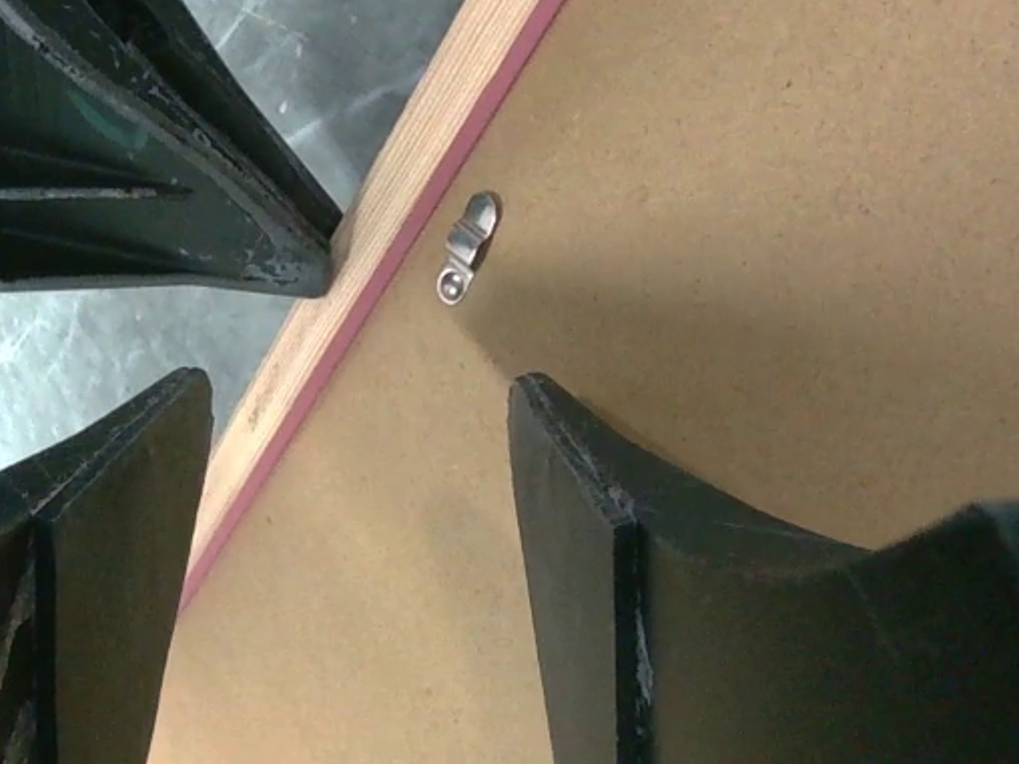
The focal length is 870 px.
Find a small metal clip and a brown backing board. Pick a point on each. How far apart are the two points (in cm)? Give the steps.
Small metal clip: at (474, 231), depth ≈ 16.7 cm
Brown backing board: at (853, 153), depth ≈ 12.0 cm
Gap in the image plane ≈ 4.9 cm
Depth gap = 16.7 - 12.0 = 4.7 cm
Distance = √(gap in the image plane² + depth gap²) = √(4.9² + 4.7²) = 6.8 cm
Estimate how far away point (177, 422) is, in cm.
12.5
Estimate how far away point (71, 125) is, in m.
0.17
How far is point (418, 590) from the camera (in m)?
0.18
